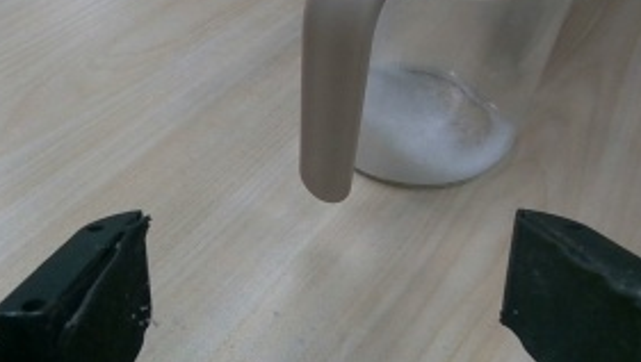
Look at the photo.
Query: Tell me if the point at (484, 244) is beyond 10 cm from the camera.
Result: yes
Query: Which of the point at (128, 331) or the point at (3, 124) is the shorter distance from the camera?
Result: the point at (128, 331)
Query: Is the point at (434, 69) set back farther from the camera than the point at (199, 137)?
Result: no
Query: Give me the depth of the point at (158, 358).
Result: approximately 14.2 cm
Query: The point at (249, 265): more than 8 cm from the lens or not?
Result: yes
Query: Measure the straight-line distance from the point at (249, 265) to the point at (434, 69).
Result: approximately 8.6 cm
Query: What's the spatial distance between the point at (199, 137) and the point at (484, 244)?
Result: approximately 11.9 cm
